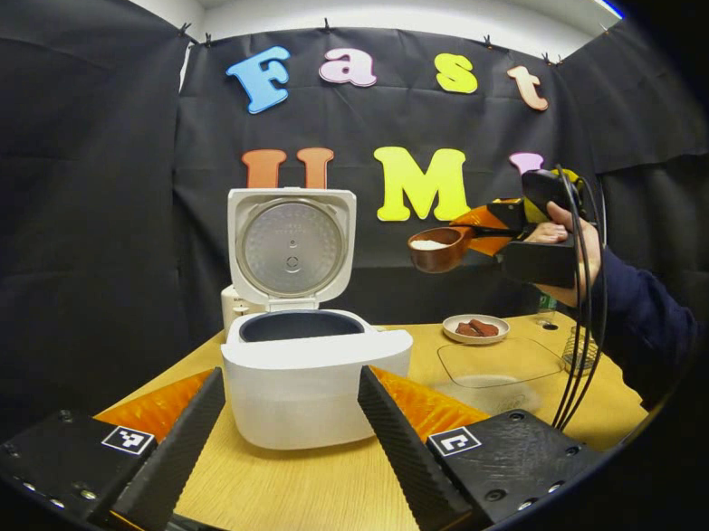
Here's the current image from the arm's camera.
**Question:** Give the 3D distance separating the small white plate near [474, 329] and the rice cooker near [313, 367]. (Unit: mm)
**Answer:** Taking depth into account, the small white plate near [474, 329] and the rice cooker near [313, 367] are 603 mm apart.

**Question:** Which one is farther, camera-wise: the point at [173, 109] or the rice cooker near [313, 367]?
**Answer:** From the camera's viewpoint, the farther of the point at [173, 109] and the rice cooker near [313, 367] is the point at [173, 109].

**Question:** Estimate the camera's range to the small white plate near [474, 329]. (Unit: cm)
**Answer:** Measured from the camera, the small white plate near [474, 329] is 72.3 cm away.

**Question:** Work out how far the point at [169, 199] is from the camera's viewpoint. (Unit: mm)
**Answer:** From where the picture was taken, the point at [169, 199] is about 775 mm away.

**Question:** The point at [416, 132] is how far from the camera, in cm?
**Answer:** Seen from the camera, the point at [416, 132] lies at a depth of 87.7 cm.

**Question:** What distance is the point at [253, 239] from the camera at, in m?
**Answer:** The range from the camera to the point at [253, 239] is 0.459 m.

